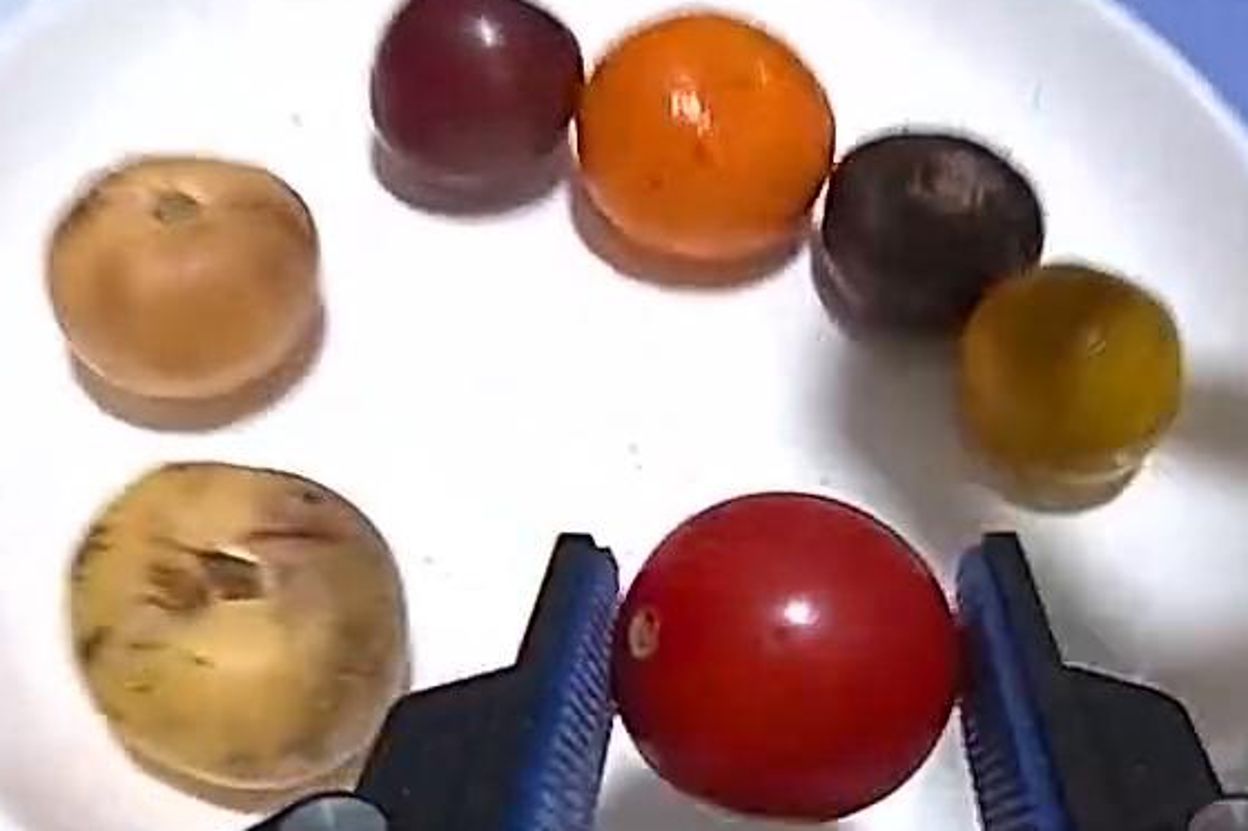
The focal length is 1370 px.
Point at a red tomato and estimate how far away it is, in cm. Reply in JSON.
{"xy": [783, 638], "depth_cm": 10.8}
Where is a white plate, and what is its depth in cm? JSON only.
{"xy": [498, 395], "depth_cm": 23.0}
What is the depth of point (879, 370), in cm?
24.5
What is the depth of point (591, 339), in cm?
24.2
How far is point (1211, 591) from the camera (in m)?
0.211
